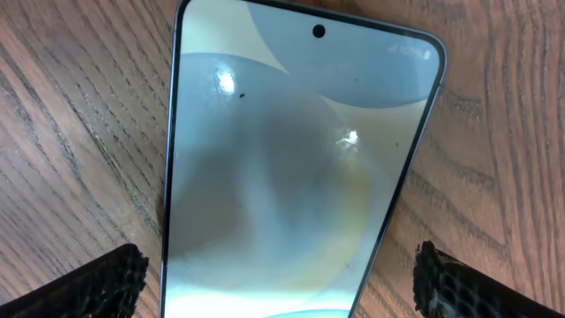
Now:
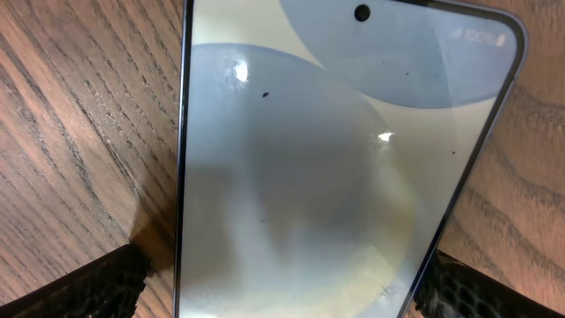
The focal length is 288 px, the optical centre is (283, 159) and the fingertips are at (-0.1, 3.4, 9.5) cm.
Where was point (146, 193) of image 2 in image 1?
[131, 181]
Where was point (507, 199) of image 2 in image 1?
[442, 179]
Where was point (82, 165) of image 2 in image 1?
[73, 158]
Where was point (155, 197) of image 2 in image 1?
[139, 184]
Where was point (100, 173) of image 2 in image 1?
[89, 165]
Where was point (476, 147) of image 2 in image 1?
[414, 140]
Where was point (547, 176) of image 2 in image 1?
[472, 158]
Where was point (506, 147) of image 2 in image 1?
[437, 134]
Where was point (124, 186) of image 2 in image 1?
[111, 176]
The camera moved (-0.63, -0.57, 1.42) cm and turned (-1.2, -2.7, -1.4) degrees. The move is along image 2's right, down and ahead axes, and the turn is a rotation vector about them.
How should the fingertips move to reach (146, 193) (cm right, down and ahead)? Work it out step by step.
Match in image 1: (131, 181)
Lens distortion: small
Corrected for the turn = (131, 181) rotated by (1.2, 2.7, 1.4) degrees = (148, 171)
Parallax in y = 171 - 193 = -22 px
Pixels from centre = 171 - 159 = 12 px
Depth = (focal length * move down - pixels from centre * move ahead) / parallax = (288 * (-0.57) - 12 * 1.42) / (-22) = (-164.16 - 17.04) / (-22) = -181.2 / (-22) = 8.2 cm
Right of the camera = (x - centre x) * depth / focal length = (146 - 283) * 8.2 / 288 = -3.9 cm
Down from the camera = (y - centre y) * depth / focal length = (193 - 159) * 8.2 / 288 = 1.0 cm
From the fingertips = (right, down, depth) - fingertips = (-3.9, 1.0, 8.2) - (-0.1, 3.4, 9.5) = (-3.8, -2.4, -1.3) cm
Would the fingertips close on that exact spot? no
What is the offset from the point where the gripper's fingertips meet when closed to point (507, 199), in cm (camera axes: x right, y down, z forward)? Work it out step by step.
Match in image 1: (442, 179)
Lens distortion: small
Corrected for the turn = (442, 179) rotated by (1.2, 2.7, 1.4) degrees = (459, 178)
Parallax in x = 459 - 507 = -48 px
Pixels from centre = 459 - 283 = 176 px
Depth = (focal length * move right - pixels from centre * move ahead) / parallax = (288 * (-0.63) - 176 * 1.42) / (-48) = (-181.44 - 249.92) / (-48) = -431.36 / (-48) = 9.0 cm
Right of the camera = (x - centre x) * depth / focal length = (507 - 283) * 9.0 / 288 = 7.0 cm
Down from the camera = (y - centre y) * depth / focal length = (199 - 159) * 9.0 / 288 = 1.2 cm
From the fingertips = (right, down, depth) - fingertips = (7.0, 1.2, 9.0) - (-0.1, 3.4, 9.5) = (7.1, -2.2, -0.5) cm
Would the fingertips close on that exact spot? no
